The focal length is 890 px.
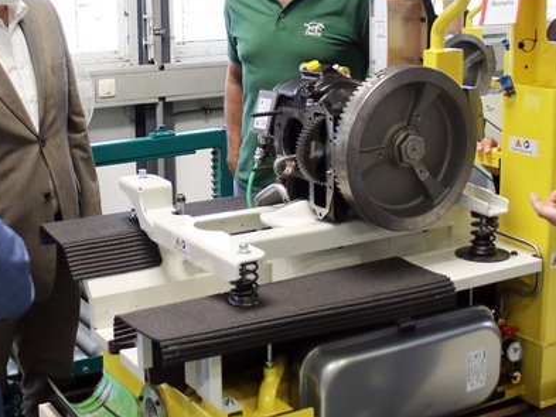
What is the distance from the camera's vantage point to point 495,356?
62.6 inches

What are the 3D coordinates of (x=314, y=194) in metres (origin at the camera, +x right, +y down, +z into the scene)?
(0.06, -0.03, 1.59)

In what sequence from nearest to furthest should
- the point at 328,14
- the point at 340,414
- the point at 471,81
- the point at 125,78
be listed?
the point at 340,414 < the point at 471,81 < the point at 328,14 < the point at 125,78

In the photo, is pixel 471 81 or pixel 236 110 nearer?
pixel 471 81

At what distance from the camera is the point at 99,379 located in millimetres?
1833

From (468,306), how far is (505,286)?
0.19 metres

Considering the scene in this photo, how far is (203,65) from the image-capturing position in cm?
425

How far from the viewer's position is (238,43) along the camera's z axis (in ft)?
9.14

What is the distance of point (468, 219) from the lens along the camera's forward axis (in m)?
1.75

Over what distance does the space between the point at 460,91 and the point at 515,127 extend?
0.26m

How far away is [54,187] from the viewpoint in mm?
2238

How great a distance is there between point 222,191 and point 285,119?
149cm

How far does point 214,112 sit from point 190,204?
105 inches

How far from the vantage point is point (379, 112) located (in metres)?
1.50

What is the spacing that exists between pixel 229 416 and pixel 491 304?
71 centimetres

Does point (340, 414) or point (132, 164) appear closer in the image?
point (340, 414)

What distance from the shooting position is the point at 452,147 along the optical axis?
5.33 feet

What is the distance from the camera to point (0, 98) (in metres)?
2.12

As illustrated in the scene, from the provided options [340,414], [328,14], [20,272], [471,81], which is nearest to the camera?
[20,272]

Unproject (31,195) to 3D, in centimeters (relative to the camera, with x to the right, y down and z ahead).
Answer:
(-62, -3, 219)

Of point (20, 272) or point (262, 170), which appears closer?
point (20, 272)

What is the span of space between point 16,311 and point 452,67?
37.4 inches

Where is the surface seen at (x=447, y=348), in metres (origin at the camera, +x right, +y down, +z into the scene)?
(0.28, 0.23, 1.50)
